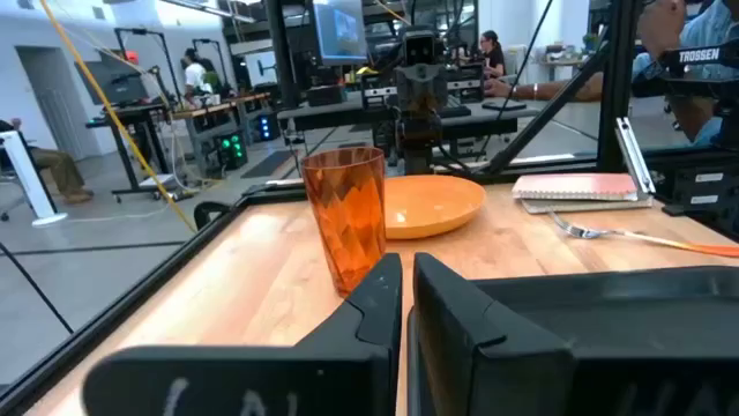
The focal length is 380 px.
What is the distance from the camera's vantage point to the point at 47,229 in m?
3.622

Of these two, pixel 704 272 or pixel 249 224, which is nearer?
pixel 704 272

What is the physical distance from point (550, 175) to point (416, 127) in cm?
26.8

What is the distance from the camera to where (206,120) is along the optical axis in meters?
4.907

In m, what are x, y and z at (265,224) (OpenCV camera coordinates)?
(-0.196, 0.024, 0.682)

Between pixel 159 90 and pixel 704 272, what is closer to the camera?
pixel 704 272

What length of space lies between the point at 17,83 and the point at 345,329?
6.602 meters

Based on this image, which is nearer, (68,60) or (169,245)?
(169,245)

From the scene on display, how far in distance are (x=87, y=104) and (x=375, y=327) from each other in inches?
269.39

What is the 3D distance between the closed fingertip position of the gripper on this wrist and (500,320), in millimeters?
45

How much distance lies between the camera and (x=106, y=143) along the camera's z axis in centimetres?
554.1

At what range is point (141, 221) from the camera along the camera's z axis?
3.507m

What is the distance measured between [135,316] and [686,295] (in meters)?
0.591

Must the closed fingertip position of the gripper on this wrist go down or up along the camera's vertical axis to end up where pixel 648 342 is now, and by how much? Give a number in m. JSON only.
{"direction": "down", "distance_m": 0.090}

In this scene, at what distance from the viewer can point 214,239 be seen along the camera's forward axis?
2.096 ft

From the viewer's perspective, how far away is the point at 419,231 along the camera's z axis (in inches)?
20.74

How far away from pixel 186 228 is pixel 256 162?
2.209 meters

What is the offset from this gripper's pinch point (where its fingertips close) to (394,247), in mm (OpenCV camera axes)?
(21, 32, 421)

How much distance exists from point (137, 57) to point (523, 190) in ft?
17.155

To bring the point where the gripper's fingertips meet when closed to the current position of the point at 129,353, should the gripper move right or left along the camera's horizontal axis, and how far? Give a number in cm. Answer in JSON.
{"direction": "left", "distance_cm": 3.3}

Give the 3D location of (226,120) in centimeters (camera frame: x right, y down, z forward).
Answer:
(-204.9, -127.7, 524.9)

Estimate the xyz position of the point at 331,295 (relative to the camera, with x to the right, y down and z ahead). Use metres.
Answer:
(-0.047, 0.097, 0.436)

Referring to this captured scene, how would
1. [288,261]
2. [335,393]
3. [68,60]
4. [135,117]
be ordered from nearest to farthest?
1. [335,393]
2. [288,261]
3. [135,117]
4. [68,60]

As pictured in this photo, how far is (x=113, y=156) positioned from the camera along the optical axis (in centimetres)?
564.0

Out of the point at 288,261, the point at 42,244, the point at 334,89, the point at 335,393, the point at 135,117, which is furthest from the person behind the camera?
the point at 135,117

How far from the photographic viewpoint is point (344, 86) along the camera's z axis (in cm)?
123.0

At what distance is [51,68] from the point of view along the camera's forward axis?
4.945 m
